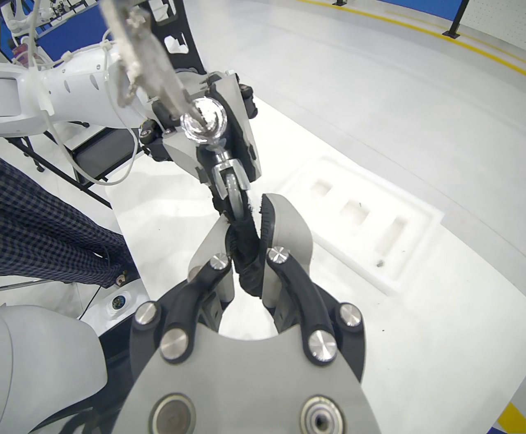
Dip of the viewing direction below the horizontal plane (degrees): 65°
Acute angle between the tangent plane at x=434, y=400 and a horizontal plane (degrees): 0°
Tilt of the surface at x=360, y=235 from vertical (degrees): 88°
